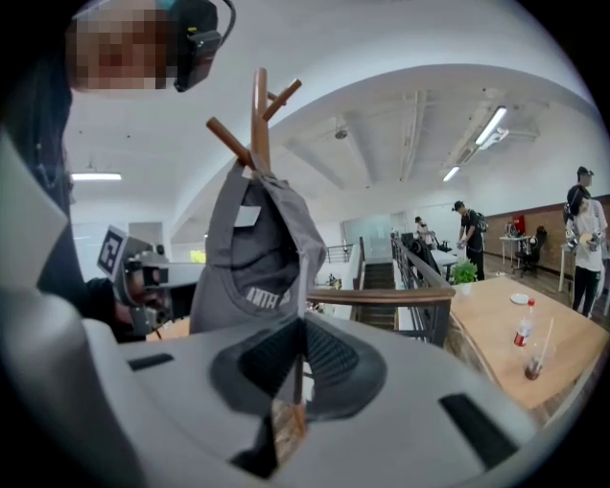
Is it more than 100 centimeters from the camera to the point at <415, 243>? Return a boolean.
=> True
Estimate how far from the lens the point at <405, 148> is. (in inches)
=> About 121.7 inches
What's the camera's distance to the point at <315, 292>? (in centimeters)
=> About 84.7 centimeters
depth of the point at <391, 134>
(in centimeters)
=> About 266.2 centimeters
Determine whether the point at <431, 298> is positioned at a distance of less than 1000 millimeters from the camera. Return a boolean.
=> True
